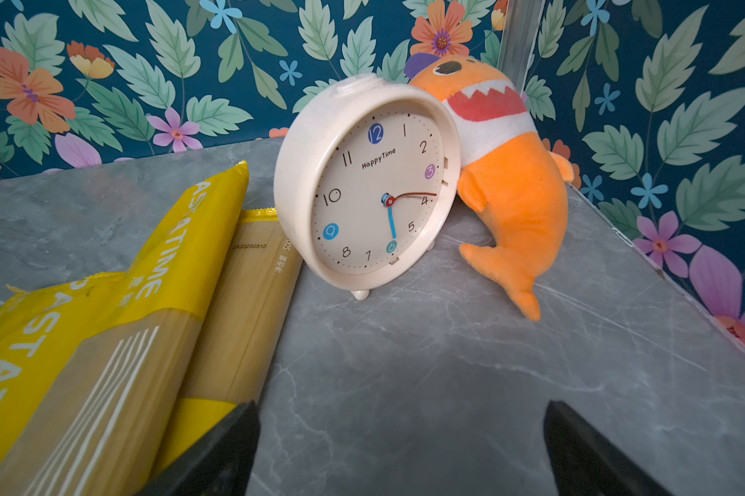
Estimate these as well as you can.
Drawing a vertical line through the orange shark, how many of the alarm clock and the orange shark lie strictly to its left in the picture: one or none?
one

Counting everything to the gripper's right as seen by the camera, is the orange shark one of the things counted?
yes

